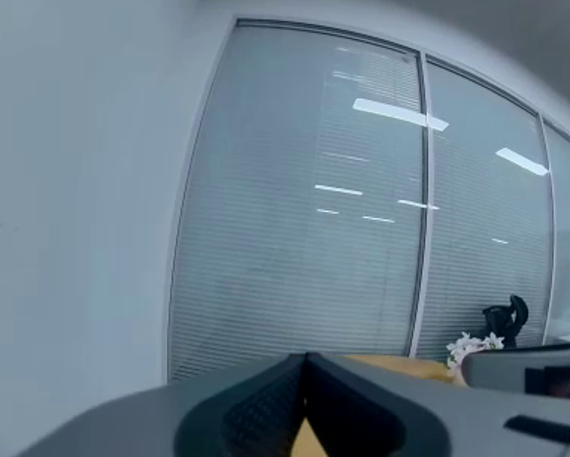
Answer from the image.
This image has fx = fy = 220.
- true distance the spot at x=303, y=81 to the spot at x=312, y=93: 0.078 m
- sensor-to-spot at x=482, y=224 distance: 0.885 m
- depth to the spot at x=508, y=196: 0.906 m
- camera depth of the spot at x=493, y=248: 0.872 m
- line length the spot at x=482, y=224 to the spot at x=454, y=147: 0.415 m
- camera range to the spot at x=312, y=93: 0.944 m
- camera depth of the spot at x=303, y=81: 0.951 m
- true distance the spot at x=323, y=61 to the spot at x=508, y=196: 1.207 m
